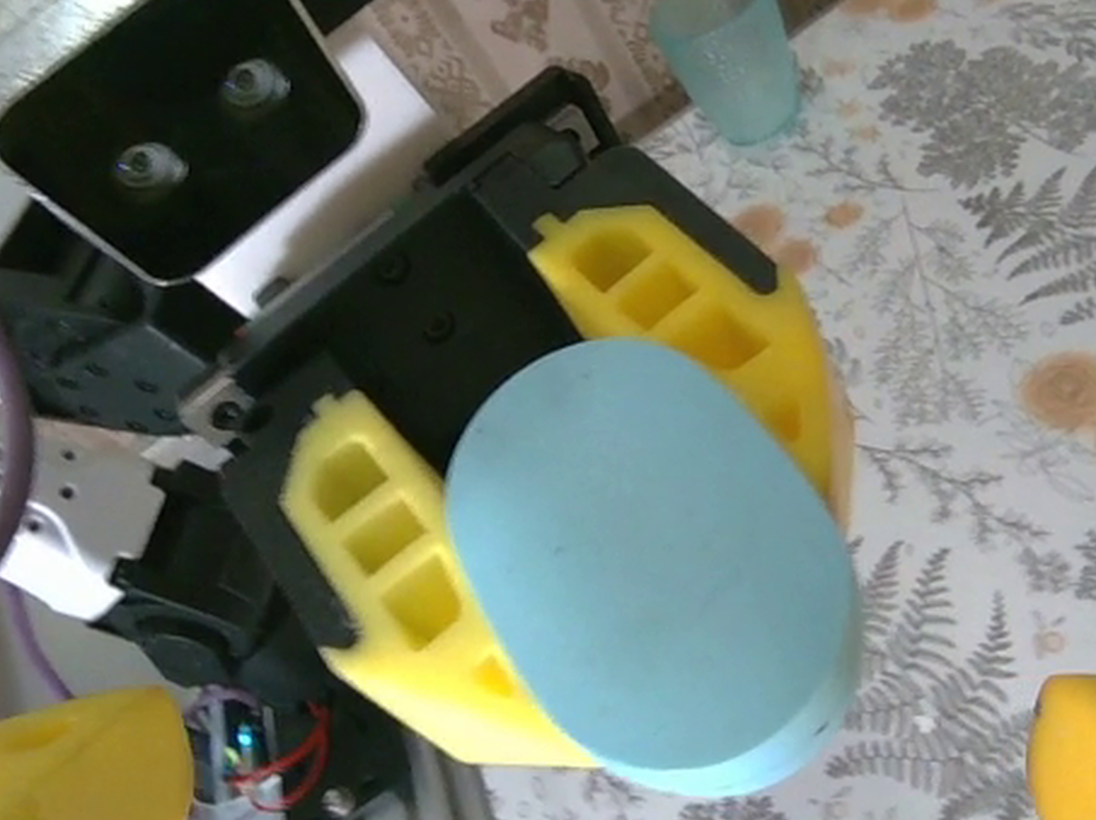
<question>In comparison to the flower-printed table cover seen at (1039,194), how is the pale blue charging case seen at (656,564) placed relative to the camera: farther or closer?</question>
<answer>Closer</answer>
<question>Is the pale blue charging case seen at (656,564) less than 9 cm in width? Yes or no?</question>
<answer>Yes</answer>
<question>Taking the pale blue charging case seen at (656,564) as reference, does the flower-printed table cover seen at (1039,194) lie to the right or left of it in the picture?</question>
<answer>Right</answer>
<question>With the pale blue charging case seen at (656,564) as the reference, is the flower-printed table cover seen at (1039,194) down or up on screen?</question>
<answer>Up</answer>
